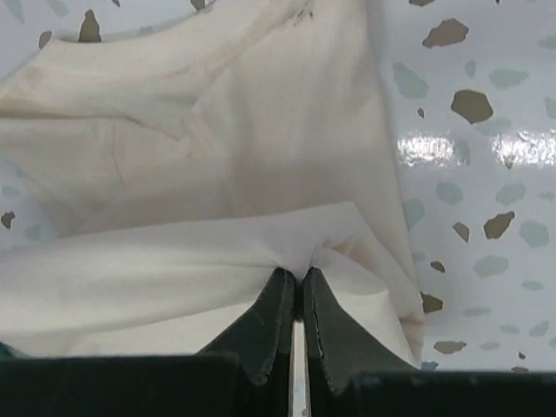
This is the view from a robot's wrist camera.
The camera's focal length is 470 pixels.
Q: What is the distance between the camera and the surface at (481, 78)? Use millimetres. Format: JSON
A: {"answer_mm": 224}
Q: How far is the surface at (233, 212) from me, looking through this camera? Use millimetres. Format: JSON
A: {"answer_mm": 291}
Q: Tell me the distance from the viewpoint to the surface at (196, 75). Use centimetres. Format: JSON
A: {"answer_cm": 26.8}
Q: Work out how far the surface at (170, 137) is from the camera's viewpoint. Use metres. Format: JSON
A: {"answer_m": 0.291}
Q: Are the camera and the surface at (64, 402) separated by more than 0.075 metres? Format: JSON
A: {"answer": false}
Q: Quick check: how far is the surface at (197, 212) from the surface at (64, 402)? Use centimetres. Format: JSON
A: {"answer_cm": 27.4}
